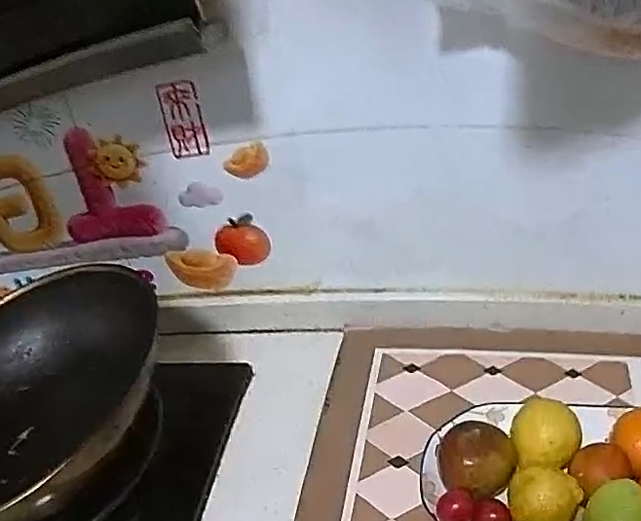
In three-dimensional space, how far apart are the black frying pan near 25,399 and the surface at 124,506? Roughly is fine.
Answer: Approx. 0.17 m.
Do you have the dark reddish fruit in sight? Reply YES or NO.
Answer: YES.
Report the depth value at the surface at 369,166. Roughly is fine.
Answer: Approx. 0.55 m.
